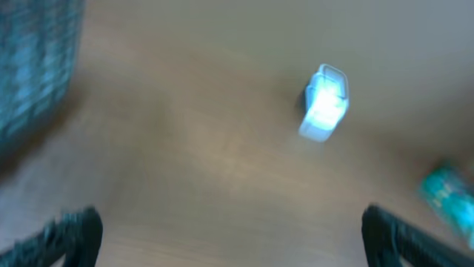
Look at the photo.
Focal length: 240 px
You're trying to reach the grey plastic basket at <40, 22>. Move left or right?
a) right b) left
b
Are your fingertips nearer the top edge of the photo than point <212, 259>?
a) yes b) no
a
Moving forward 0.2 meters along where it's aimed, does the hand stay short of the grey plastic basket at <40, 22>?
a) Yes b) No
b
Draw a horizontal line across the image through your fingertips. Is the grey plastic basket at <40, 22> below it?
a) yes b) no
b
